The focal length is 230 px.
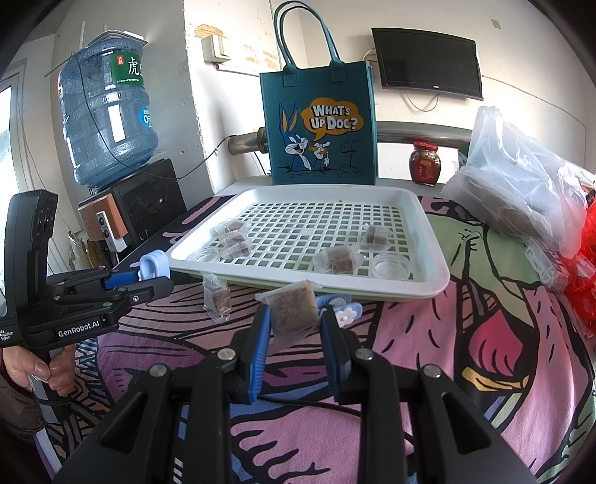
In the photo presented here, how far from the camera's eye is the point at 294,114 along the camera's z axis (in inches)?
18.22

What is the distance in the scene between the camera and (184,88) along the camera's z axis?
0.436m

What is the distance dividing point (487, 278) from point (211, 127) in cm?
68.2

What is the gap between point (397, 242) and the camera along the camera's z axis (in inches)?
10.22

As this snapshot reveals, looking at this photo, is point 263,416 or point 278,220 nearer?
point 263,416

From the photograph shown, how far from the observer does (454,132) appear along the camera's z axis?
41.9 cm

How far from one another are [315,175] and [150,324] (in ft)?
1.499

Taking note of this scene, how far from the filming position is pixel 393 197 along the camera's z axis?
34.7 cm

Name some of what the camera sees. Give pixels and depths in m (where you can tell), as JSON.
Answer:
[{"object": "water jug", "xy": [104, 112]}, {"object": "wrapped brown candy", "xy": [292, 315], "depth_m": 0.119}, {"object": "red-lidded jar", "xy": [425, 162], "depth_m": 0.440}, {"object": "white slotted tray", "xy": [414, 203], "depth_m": 0.299}]

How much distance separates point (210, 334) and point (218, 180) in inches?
20.55

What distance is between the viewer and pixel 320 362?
0.160 meters

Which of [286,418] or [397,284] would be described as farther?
[397,284]

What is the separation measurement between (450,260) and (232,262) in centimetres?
26.6

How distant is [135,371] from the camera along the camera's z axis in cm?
15.4

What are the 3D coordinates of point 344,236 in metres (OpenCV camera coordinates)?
(0.063, -0.019, 0.287)

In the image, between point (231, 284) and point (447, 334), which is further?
point (231, 284)

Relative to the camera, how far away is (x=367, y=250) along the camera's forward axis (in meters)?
0.248

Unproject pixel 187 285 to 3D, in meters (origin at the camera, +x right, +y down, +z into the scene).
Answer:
(-0.134, 0.042, 0.260)
